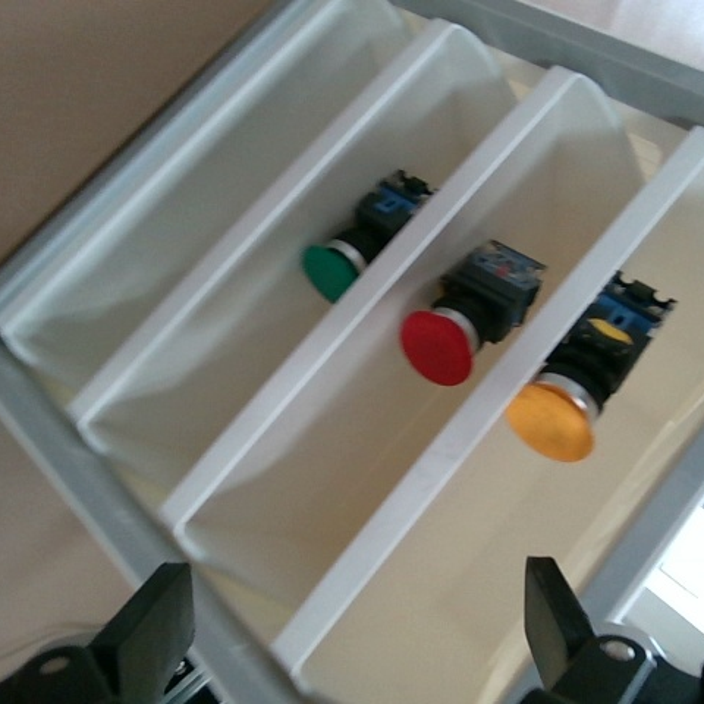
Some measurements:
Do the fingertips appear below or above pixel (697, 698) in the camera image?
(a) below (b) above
(b) above
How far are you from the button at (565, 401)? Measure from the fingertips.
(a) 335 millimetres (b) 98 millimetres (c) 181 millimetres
(b) 98 millimetres
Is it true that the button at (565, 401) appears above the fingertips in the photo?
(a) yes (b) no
(a) yes
